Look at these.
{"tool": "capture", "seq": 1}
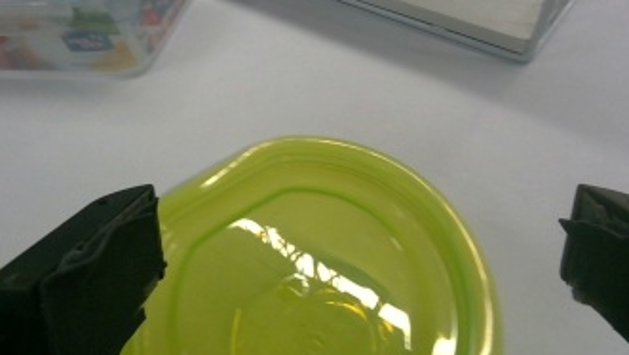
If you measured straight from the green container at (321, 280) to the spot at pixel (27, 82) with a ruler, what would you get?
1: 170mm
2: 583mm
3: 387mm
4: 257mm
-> 4
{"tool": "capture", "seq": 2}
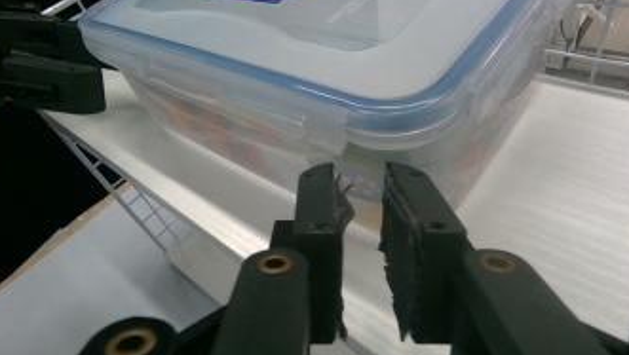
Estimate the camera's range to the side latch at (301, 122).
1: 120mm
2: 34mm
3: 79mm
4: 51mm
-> 1
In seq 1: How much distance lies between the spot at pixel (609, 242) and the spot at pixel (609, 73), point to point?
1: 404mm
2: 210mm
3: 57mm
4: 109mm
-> 2
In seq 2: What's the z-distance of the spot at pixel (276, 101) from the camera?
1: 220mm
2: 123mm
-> 2
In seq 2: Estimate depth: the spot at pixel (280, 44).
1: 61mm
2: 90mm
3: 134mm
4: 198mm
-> 3
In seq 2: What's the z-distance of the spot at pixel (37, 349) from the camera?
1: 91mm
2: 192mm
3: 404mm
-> 3
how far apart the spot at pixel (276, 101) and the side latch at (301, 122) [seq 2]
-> 10mm
